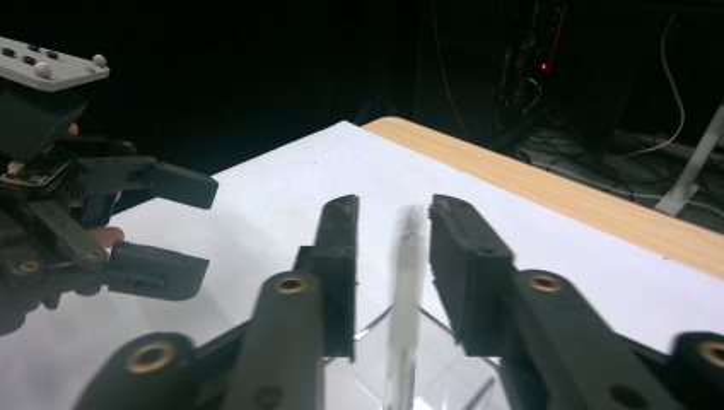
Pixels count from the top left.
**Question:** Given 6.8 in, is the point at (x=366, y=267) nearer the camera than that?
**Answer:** No

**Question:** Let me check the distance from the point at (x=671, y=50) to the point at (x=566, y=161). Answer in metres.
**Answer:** Around 0.589 m

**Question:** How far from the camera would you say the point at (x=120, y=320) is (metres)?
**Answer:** Around 0.265 m

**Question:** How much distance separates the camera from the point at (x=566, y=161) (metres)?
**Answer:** Around 1.546 m

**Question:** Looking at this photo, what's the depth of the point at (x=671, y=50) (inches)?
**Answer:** Around 58.2 in

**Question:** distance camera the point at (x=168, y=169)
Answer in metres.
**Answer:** Around 0.243 m

